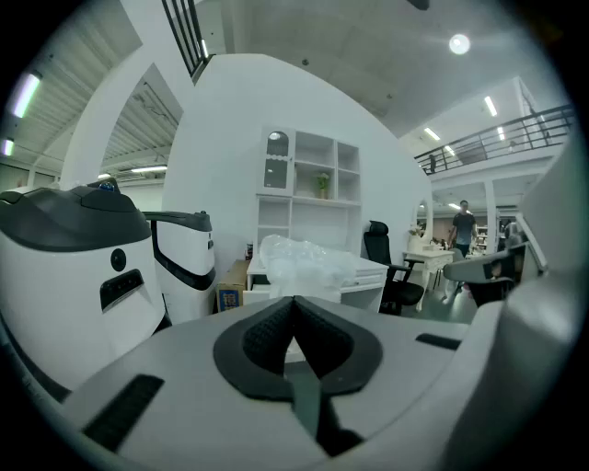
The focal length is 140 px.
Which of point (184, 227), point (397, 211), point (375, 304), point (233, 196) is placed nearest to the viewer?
point (184, 227)

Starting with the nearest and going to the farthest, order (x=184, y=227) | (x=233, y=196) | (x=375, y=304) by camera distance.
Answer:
1. (x=184, y=227)
2. (x=375, y=304)
3. (x=233, y=196)

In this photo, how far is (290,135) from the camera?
3.443 ft

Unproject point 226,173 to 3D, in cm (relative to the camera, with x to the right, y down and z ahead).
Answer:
(-63.6, -57.1, 118.3)

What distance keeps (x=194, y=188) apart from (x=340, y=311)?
4.970ft

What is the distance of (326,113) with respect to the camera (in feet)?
4.366

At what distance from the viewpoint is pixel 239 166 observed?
120.2cm

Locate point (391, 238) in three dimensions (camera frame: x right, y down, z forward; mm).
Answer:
(1300, 72, 1626)

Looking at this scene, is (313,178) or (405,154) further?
(405,154)

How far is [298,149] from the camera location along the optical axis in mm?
1295

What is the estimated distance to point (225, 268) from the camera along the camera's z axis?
1238 mm

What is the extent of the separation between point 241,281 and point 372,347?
800 mm

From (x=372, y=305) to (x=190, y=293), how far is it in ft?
4.351

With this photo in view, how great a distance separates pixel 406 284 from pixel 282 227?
1.435 m

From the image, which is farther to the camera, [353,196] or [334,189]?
[353,196]

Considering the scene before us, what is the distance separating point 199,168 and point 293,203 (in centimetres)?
99.4

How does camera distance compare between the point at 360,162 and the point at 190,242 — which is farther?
the point at 360,162

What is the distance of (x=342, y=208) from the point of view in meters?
1.455

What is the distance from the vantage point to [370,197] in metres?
1.514

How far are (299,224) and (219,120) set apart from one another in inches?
54.83

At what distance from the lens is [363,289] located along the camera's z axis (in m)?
0.870

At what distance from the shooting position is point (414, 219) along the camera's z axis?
67.65 inches

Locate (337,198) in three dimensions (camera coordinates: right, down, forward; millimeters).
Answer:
(386, -314, 1186)
